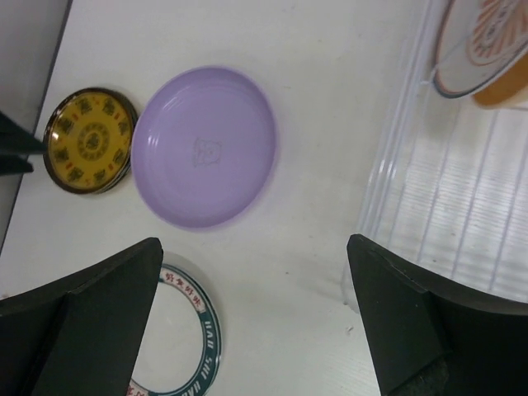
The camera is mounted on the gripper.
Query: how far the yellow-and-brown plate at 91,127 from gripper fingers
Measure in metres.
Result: 0.411
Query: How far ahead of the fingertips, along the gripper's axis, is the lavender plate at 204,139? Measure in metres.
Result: 0.241
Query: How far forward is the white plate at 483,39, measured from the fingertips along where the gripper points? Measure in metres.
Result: 0.163
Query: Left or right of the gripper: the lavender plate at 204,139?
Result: left
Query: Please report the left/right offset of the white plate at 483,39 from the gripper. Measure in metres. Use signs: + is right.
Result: 0.167
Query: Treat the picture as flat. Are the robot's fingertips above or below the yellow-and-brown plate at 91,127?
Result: below
